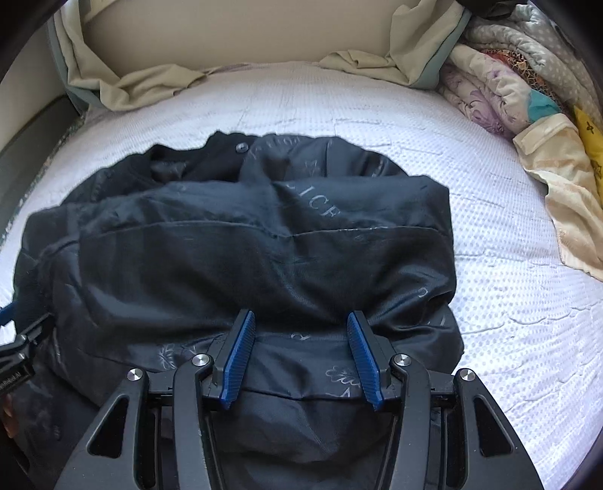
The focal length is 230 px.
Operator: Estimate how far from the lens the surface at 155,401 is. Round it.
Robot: 6 centimetres
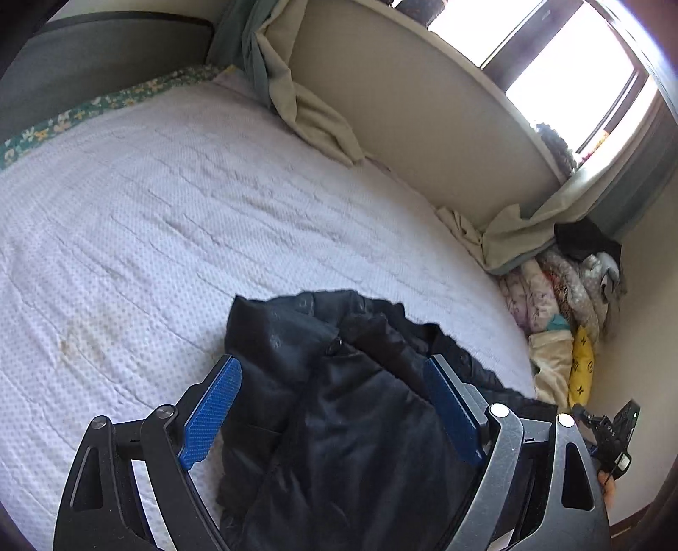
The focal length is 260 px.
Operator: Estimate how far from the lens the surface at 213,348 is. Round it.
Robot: 22 centimetres
